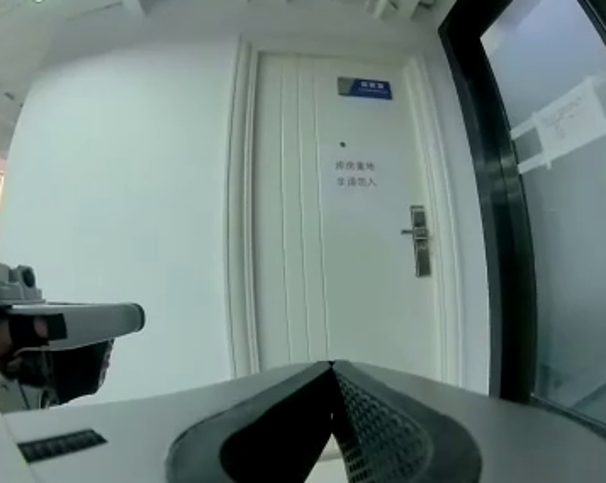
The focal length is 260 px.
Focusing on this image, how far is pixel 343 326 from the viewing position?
3.478 ft

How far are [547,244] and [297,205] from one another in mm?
1129

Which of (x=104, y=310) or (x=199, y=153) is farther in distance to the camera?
(x=199, y=153)

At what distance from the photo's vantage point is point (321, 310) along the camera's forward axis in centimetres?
106.4

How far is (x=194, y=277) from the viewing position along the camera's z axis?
1.004 meters

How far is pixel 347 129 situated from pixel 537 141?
893mm

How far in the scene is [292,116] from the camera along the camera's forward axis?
114.7 centimetres

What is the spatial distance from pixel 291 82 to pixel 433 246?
3.512 ft

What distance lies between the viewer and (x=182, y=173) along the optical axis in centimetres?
104.8

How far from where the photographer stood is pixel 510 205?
3.363 ft

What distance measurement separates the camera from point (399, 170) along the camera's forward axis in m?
1.142

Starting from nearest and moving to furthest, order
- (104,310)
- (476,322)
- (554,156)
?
1. (104,310)
2. (554,156)
3. (476,322)

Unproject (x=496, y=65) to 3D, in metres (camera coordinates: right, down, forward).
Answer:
(1.002, -0.949, 0.965)

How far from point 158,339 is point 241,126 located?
0.979 m

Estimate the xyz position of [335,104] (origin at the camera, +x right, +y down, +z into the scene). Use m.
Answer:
(0.148, -0.679, 1.163)

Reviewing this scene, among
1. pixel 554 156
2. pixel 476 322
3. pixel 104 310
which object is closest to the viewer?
pixel 104 310

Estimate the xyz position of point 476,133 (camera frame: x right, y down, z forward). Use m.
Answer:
(0.901, -0.579, 1.106)

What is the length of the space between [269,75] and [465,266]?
4.470 ft

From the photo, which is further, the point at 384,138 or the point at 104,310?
the point at 384,138

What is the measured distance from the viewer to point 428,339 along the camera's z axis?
1.064 m

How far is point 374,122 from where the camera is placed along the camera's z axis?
1162 millimetres

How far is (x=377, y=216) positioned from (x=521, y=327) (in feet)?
3.024

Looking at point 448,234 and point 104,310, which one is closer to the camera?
point 104,310
